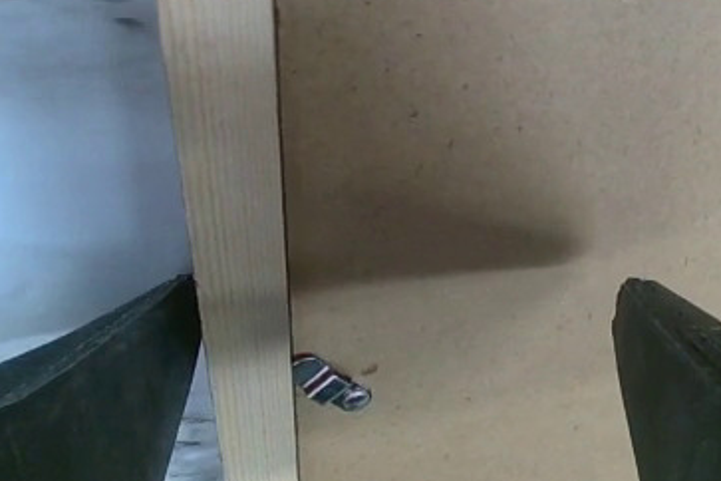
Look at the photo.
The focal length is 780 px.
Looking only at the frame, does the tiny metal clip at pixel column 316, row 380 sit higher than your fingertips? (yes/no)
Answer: no
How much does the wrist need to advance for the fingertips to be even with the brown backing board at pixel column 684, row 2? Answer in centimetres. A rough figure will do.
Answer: 4 cm
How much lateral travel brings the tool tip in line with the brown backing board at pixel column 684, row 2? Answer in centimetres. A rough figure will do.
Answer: right: 5 cm
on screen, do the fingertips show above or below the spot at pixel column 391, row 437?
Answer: above
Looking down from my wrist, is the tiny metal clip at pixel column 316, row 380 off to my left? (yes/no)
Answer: yes
